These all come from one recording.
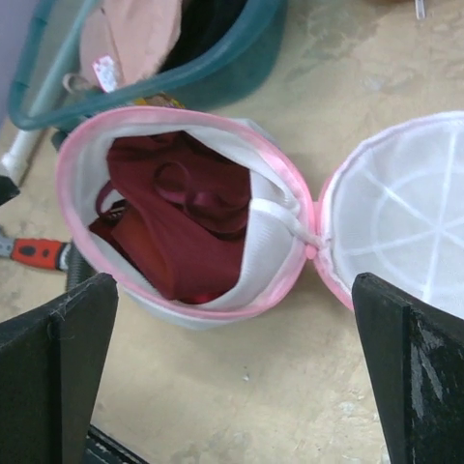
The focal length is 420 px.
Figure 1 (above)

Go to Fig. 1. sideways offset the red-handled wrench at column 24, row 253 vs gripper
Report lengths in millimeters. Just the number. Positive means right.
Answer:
-263
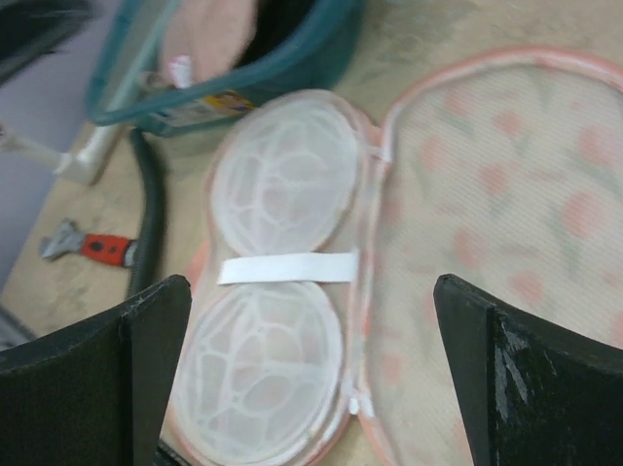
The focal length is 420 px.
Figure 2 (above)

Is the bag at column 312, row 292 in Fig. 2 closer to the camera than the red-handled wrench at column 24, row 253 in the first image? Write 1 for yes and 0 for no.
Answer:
1
